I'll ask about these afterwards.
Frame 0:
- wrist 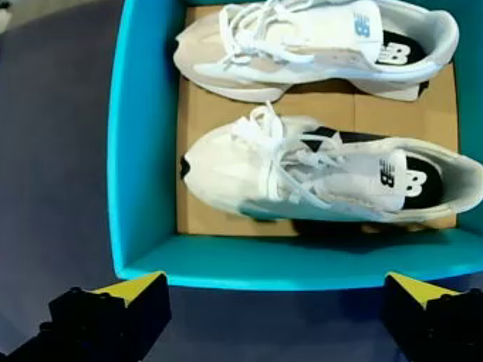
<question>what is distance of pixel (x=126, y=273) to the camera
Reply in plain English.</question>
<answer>21.6 cm or so.</answer>
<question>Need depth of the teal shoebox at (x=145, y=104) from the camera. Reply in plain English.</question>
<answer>The depth is 25.7 cm.</answer>
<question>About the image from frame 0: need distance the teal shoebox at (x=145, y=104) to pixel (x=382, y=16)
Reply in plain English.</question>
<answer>Just about 25.3 cm.</answer>
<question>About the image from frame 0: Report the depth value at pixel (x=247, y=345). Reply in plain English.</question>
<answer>I'd estimate 35.4 cm.</answer>
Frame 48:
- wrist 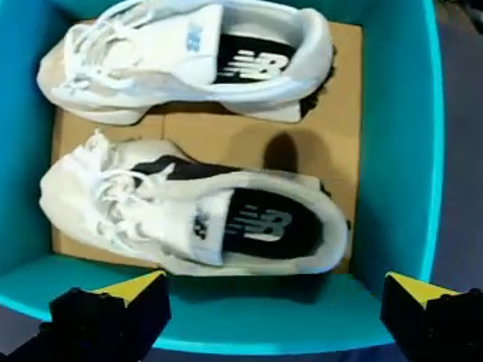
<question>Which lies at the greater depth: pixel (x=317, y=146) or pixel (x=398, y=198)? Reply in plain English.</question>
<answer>Pixel (x=317, y=146) sits farther back.</answer>
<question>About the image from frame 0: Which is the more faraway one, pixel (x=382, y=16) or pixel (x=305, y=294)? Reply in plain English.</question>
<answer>I think pixel (x=305, y=294).</answer>
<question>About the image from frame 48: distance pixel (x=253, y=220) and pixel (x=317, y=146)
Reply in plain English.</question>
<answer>Roughly 10.5 cm in a straight line.</answer>
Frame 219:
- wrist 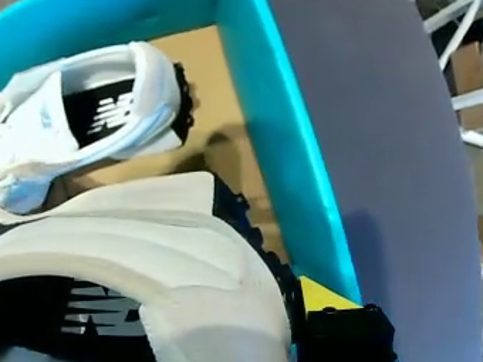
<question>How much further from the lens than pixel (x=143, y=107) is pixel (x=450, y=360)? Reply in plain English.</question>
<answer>by 17.8 cm</answer>
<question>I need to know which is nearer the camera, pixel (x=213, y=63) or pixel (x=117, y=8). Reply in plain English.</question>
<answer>Pixel (x=117, y=8) is closest.</answer>
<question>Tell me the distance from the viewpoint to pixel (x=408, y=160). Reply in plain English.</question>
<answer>34.6 cm, roughly.</answer>
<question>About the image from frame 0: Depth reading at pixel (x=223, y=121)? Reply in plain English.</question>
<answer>Approximately 33.8 cm.</answer>
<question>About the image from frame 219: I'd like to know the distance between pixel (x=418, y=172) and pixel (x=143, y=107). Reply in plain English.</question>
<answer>About 34.3 cm, straight-line.</answer>
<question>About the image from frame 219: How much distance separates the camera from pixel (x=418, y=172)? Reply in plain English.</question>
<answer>Around 34.9 cm.</answer>
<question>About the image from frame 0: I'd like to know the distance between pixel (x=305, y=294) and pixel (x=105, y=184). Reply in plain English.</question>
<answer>About 29.0 cm.</answer>
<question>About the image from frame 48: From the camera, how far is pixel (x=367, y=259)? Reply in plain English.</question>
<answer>It's about 26.4 cm away.</answer>
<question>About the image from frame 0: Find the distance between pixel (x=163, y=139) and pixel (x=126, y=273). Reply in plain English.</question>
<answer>Just about 14.6 cm.</answer>
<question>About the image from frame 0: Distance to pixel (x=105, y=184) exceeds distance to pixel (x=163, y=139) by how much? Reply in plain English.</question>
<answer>Looks like 5.9 cm.</answer>
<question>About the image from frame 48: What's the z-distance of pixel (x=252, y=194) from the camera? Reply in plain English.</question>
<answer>I'd say 26.1 cm.</answer>
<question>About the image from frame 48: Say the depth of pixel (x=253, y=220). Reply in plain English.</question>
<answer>The camera is 26.1 cm from pixel (x=253, y=220).</answer>
